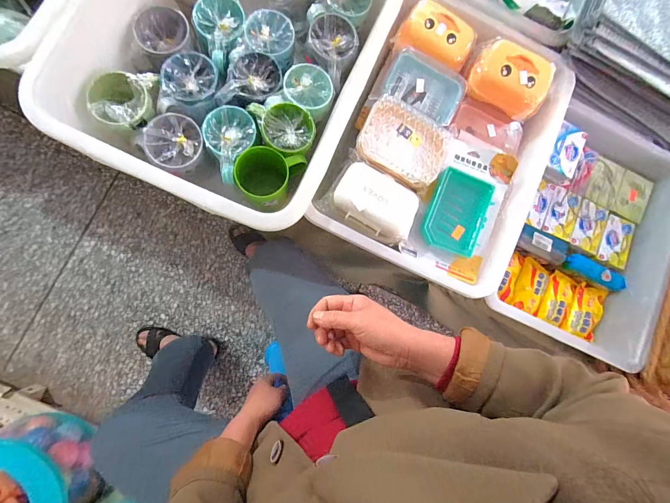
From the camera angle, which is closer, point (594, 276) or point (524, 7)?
point (524, 7)

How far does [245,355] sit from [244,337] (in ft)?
0.182

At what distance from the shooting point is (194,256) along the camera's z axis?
1.039 metres

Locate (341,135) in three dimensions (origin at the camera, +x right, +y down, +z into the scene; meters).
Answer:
(0.010, -0.174, 0.488)

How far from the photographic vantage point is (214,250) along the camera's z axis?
104.3 cm

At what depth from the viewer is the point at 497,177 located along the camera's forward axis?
1.774 feet

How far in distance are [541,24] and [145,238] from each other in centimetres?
112.3

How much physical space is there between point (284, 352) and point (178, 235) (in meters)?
0.678

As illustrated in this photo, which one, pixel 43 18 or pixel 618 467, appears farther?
pixel 43 18

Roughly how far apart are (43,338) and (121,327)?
21.7 cm

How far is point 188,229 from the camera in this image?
1.045m

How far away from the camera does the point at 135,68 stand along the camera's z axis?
0.536 meters

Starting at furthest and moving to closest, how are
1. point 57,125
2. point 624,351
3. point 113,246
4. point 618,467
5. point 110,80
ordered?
point 113,246 > point 624,351 > point 110,80 > point 57,125 > point 618,467

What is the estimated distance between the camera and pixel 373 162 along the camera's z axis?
0.494 meters

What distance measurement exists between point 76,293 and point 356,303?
1009 mm

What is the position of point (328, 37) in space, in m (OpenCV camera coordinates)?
(-0.011, -0.368, 0.558)

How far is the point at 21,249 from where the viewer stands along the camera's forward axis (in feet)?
3.231

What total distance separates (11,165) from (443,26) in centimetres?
126.9

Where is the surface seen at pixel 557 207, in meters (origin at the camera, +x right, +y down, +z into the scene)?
(0.428, -0.085, 0.624)

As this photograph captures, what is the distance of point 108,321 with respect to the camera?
0.995 m

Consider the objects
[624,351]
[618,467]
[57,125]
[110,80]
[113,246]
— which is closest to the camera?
[618,467]

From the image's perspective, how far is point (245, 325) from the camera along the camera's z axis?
104.0 centimetres

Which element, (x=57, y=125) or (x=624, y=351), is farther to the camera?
(x=624, y=351)
